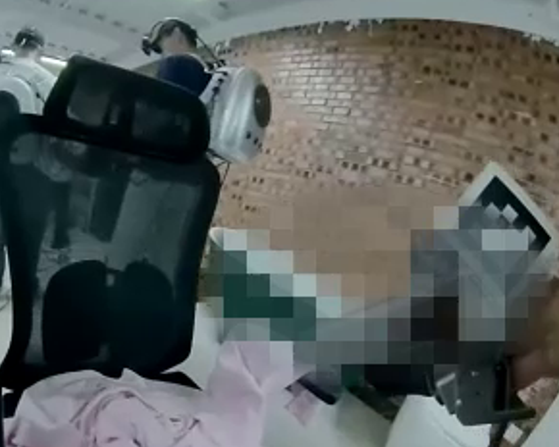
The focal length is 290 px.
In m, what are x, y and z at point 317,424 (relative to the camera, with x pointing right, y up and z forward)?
(0.285, -1.018, 1.396)

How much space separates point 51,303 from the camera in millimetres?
406

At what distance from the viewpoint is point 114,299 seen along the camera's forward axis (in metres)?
0.521

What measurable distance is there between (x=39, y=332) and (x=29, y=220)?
22.1 centimetres

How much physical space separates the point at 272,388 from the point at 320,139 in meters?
2.132

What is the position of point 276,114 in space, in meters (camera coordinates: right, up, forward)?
(0.014, 0.923, 2.640)

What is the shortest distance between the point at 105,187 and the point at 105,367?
408 mm

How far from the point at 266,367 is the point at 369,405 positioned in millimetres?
1679

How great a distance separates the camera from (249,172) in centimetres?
276.4

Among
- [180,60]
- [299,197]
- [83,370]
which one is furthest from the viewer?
[299,197]

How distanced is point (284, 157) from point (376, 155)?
74.2 centimetres

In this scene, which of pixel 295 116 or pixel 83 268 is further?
pixel 295 116

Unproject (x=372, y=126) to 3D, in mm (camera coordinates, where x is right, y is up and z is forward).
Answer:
(658, 663, 2188)

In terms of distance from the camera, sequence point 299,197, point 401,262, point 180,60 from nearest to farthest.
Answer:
point 180,60, point 401,262, point 299,197

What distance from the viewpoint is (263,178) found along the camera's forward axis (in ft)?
8.763

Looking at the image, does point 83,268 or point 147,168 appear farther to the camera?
point 147,168

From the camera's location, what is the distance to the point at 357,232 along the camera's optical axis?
7.148ft

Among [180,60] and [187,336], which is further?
[180,60]

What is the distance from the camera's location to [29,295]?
37.1cm

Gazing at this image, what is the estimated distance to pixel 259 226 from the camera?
264.5cm

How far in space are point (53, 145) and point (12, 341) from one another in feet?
1.275

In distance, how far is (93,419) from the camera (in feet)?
1.083

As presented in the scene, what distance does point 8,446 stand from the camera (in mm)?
203
